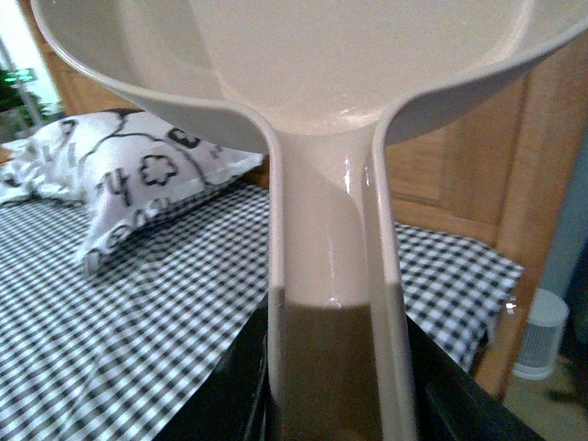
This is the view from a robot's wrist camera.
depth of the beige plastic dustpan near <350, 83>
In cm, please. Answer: Roughly 16.4 centimeters.
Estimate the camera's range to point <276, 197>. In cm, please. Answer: Roughly 8.9 centimeters.
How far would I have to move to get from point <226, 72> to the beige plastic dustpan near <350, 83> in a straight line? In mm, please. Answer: Roughly 60 millimeters.
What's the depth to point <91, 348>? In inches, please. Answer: Roughly 17.1 inches.
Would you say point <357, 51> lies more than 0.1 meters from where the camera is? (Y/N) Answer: Y.
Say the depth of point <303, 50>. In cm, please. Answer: Roughly 16.8 centimeters.
